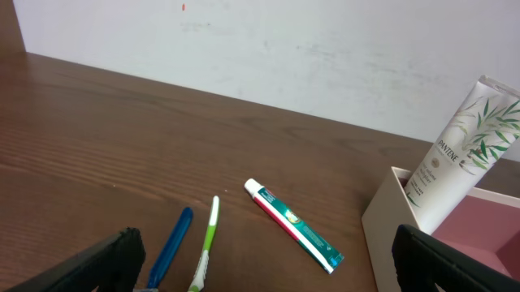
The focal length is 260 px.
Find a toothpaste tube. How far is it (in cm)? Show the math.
Location: (323, 252)
Edges: (248, 179), (336, 265)
Apparent size = √((336 - 248)² + (265 - 179)²) = 123 px
Actual size ≈ 14.4 cm
Depth = focal length × actual size / apparent size = 260 × 14.4 / 123 = 30.4 cm
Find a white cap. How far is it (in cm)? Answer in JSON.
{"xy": [252, 186], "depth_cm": 34.2}
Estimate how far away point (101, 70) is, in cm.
59.3
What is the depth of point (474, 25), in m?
0.49
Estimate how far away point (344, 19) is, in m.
0.51
